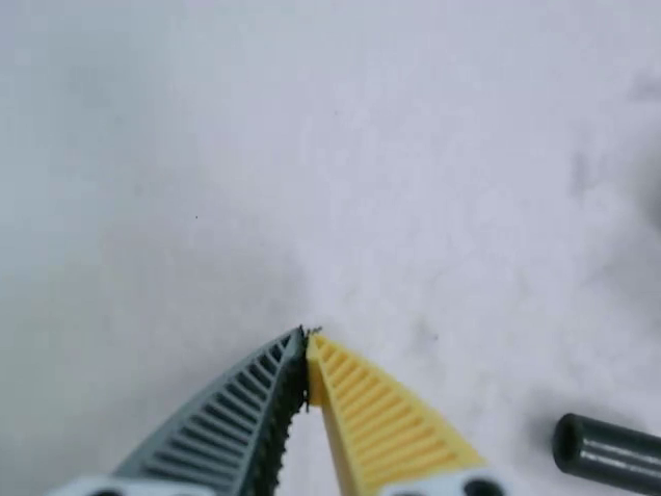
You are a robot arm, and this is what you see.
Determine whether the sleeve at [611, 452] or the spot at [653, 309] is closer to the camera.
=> the sleeve at [611, 452]
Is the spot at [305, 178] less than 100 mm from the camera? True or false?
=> false
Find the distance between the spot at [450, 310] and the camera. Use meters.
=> 0.161 m
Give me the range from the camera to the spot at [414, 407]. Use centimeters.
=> 9.9 cm
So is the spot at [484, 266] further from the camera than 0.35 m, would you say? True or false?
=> false
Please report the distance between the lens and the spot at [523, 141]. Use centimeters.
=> 17.7 cm
